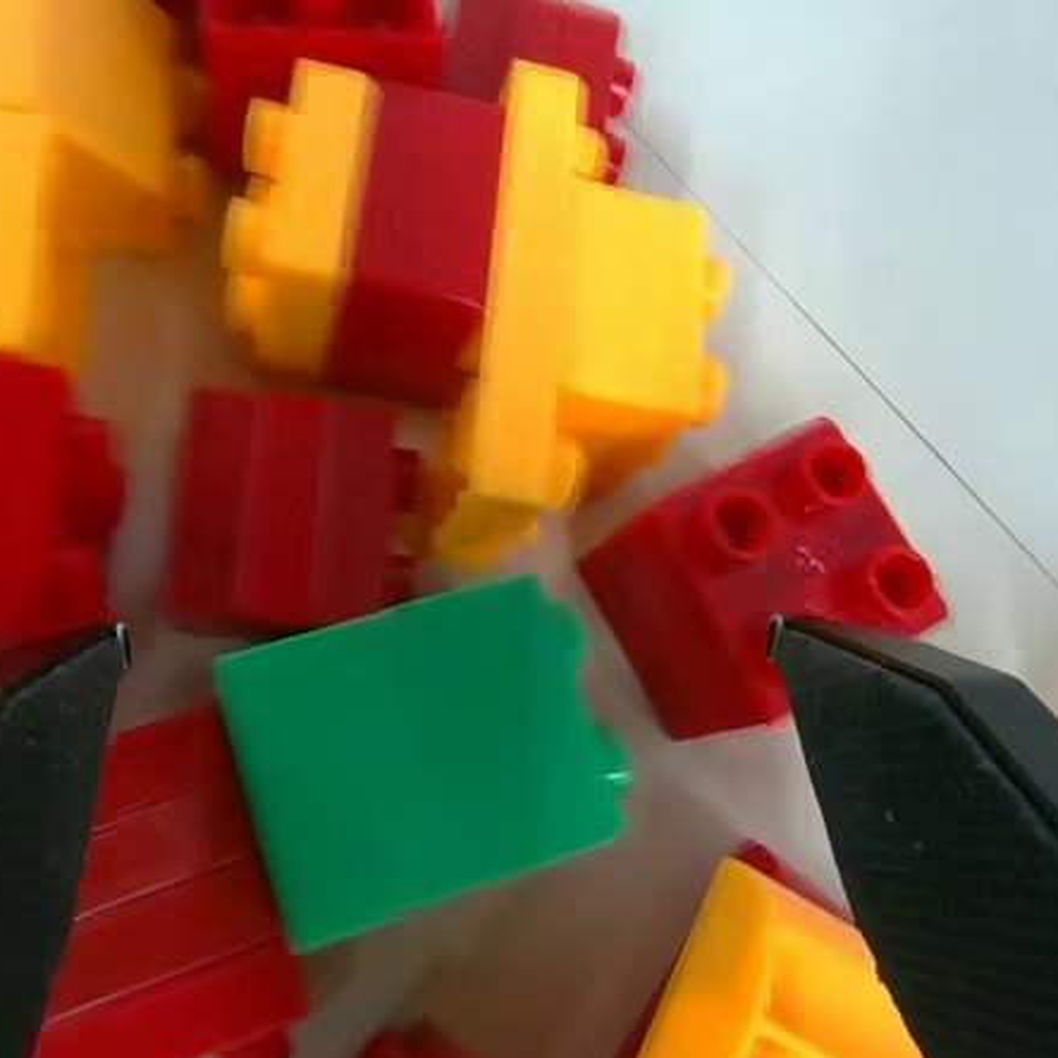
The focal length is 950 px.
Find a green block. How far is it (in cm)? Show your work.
Position in the image: (426, 758)
Opposite edges: (251, 808), (583, 702)
Size in the image = sqrt((583 - 251)**2 + (808 - 702)**2) = 349 px
Actual size ~ 3.7 cm
Depth = focal length * actual size / size in the image = 950 * 3.7 / 349 = 10.1 cm
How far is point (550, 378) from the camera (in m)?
0.10
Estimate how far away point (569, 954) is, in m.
0.12
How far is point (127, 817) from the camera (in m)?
0.10
